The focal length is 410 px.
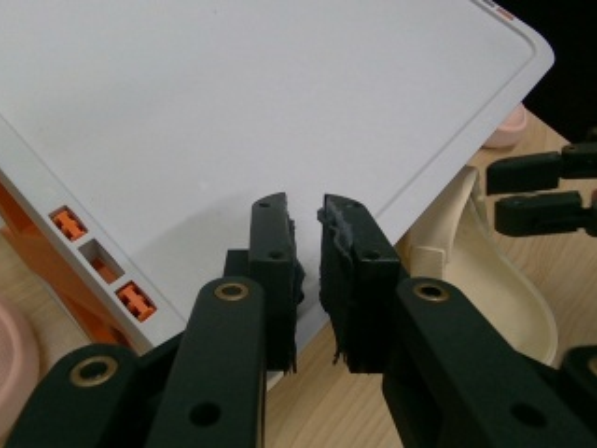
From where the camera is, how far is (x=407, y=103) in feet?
0.534

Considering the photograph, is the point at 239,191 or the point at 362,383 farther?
the point at 362,383

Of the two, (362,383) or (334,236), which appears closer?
(334,236)

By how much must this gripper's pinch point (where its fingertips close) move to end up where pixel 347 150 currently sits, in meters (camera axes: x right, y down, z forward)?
(0.015, -0.026, 0.021)

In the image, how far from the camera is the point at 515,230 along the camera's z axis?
0.781 ft

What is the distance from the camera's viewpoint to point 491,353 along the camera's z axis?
0.060m

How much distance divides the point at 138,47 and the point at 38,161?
5.8cm

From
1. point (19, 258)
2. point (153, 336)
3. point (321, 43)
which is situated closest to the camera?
point (153, 336)

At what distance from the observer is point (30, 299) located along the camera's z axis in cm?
23.7

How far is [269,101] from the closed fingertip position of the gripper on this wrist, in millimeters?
50

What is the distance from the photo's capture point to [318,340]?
0.282 m

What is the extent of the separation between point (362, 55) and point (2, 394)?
235 mm

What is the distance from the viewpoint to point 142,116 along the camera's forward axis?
10.9 centimetres

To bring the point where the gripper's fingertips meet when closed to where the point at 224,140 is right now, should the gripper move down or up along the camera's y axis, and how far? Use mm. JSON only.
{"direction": "up", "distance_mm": 26}

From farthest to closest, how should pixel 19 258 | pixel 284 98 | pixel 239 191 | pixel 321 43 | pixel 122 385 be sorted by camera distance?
pixel 19 258, pixel 321 43, pixel 284 98, pixel 239 191, pixel 122 385

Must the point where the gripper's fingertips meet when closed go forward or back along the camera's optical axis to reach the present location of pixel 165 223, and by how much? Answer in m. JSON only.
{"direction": "back", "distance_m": 0.018}

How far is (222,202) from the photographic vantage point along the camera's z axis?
102 mm

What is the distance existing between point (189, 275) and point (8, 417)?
18.8 cm

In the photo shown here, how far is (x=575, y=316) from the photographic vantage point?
362 mm

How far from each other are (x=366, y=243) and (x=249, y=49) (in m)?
0.101

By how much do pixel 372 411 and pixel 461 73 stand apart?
208mm

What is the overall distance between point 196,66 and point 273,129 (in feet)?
0.114

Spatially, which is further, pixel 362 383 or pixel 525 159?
pixel 362 383

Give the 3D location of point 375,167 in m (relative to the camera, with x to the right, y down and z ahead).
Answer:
(0.024, -0.018, 0.132)

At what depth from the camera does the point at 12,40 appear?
4.25 inches

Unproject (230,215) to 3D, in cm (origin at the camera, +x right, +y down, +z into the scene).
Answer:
(-1.7, -0.2, 10.1)

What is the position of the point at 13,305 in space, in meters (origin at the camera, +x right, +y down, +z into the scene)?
(-0.162, 0.046, 0.217)
